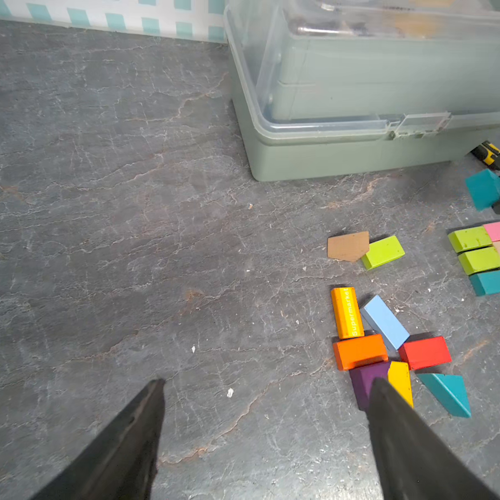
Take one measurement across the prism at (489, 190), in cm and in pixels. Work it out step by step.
Actual size ≈ 3.8 cm
Opposite edges: (479, 172), (496, 201)
Size in the image = √((496 − 479)² + (201 − 172)²) = 34 px
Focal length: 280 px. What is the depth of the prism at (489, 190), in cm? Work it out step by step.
Distance = focal length × actual size ÷ size in the image = 280 × 3.8 ÷ 34 = 31.3 cm
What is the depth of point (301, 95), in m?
0.300
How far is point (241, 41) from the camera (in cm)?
34.5
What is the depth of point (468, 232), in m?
0.437
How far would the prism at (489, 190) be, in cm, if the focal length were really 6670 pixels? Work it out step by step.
Distance = focal length × actual size ÷ size in the image = 6670 × 3.8 ÷ 34 = 745.5 cm
